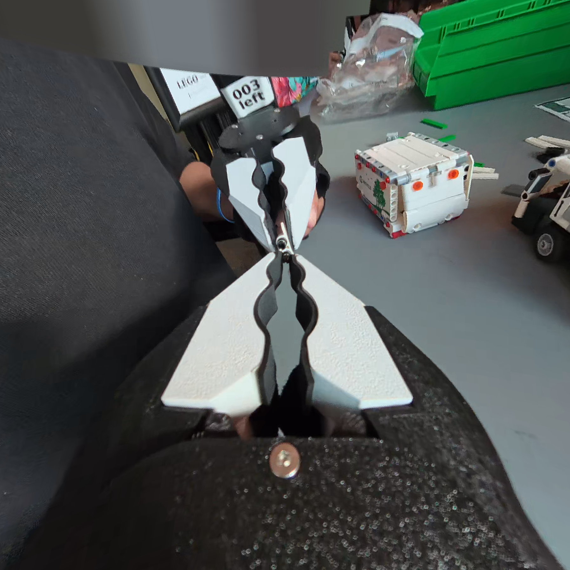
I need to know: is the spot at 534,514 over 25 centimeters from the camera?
No.
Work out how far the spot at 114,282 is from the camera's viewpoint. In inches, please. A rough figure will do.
8
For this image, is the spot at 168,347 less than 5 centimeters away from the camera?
No.
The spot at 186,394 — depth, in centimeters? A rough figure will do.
7
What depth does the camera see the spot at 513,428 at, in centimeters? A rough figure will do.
15
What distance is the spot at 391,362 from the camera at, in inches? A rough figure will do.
3
